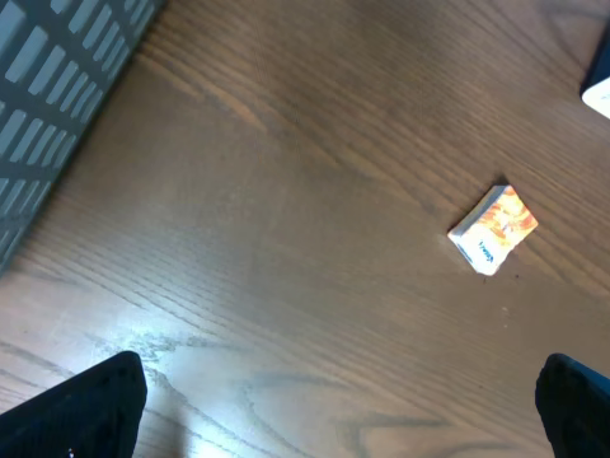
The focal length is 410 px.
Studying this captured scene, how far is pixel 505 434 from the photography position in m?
0.413

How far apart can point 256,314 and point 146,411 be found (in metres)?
0.121

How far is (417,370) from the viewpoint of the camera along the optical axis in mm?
396

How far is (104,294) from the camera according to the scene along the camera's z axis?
1.158 ft

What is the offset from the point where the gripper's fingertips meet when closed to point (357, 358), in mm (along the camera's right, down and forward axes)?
(43, 88, 292)

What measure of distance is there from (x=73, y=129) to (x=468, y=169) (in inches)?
13.66

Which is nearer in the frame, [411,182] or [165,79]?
[165,79]

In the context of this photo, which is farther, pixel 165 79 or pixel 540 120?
pixel 540 120

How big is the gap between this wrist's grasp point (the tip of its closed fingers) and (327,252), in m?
0.286

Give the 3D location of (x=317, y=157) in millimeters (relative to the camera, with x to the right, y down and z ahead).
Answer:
(12, -65, 377)

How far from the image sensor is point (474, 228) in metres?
0.370

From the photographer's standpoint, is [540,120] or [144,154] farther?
[540,120]

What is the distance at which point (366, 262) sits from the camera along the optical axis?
38.6 cm

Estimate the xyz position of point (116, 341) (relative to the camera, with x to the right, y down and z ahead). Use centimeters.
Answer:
(-15.6, 9.4, 35.5)

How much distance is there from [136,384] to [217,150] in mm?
287

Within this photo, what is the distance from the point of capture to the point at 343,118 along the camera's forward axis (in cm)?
38.0

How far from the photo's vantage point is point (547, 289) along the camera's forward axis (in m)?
0.417

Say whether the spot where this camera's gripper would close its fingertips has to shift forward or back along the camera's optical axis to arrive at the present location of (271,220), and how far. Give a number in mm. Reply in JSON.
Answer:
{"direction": "forward", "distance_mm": 277}

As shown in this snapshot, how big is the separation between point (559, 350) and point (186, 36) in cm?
48.1

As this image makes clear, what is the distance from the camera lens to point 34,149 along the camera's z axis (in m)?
0.300

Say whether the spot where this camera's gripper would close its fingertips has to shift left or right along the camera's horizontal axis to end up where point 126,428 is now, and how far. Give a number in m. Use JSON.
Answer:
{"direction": "left", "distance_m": 0.046}

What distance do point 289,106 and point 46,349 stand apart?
284 mm

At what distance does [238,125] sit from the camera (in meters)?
0.366

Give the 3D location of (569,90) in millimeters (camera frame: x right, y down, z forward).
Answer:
(282, -147, 415)

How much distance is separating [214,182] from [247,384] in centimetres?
18.1
